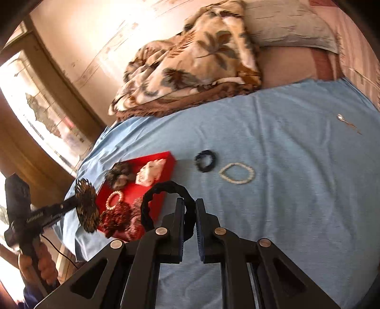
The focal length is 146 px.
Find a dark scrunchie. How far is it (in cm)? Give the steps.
Location: (205, 160)
Endpoints: (195, 164), (217, 158)
Size in pixels = sqrt((217 - 195)**2 + (164 - 158)**2) = 23 px
Physical size ~ 5.2 cm
Depth = focal length * physical size / size in pixels = 146 * 5.2 / 23 = 33.0 cm
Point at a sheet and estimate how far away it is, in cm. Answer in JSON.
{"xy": [285, 143], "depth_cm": 25.5}
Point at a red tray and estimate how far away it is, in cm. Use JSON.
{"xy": [166, 166], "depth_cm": 33.7}
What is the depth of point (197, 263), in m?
0.19
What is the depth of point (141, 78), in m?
0.57
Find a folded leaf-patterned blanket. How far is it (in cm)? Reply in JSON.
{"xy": [190, 62], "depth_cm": 41.2}
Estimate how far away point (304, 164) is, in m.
0.20
